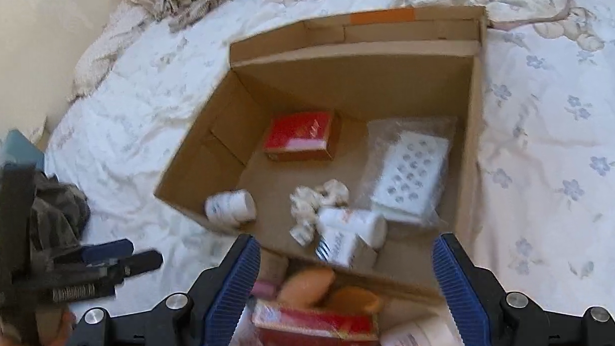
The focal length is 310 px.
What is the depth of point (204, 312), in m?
0.069
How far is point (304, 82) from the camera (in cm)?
32.9
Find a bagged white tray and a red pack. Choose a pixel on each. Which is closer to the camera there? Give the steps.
Bagged white tray: pixel (410, 171), depth ≈ 28.5 cm
Red pack: pixel (300, 136), depth ≈ 35.1 cm
Comparison: 28.5 < 35.1
Closer to the camera: bagged white tray
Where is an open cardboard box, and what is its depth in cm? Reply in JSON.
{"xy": [476, 103], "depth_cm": 21.0}
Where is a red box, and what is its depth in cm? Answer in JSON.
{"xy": [315, 327], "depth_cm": 19.4}
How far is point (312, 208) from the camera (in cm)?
28.5
